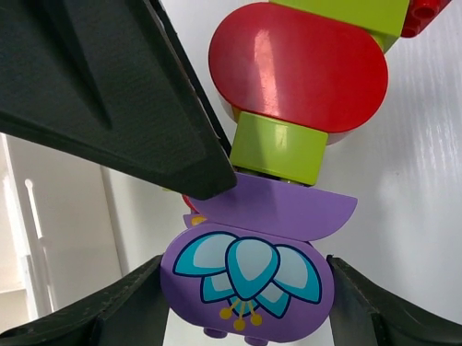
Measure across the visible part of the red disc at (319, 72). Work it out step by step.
Physical span ≈ 6.2 cm
Opposite edges: (210, 44), (386, 90)
Span in the image = √((386 − 210)² + (90 − 44)²) = 182 px
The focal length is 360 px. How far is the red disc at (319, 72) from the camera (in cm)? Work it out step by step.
Distance from the camera = focal length × physical span ÷ span in the image = 360 × 6.2 ÷ 182 = 12.3 cm
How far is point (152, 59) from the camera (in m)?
0.084
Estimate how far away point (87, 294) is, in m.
0.288
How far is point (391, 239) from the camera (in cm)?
25.0
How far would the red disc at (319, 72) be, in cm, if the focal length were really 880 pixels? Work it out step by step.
Distance from the camera = focal length × physical span ÷ span in the image = 880 × 6.2 ÷ 182 = 30.0 cm
